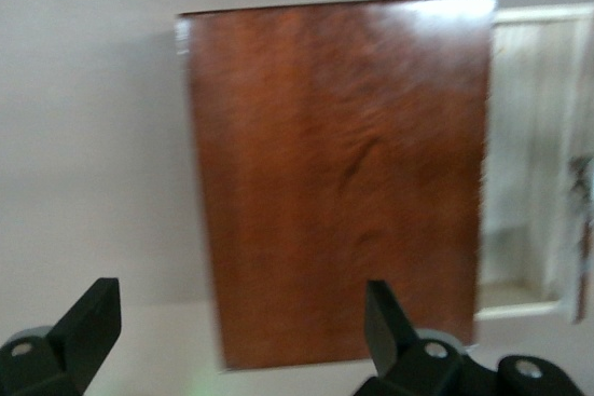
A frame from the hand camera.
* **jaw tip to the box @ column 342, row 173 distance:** 22.0cm.
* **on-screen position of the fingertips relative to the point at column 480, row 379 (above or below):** Above.
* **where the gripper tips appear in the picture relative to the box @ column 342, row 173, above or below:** Below.
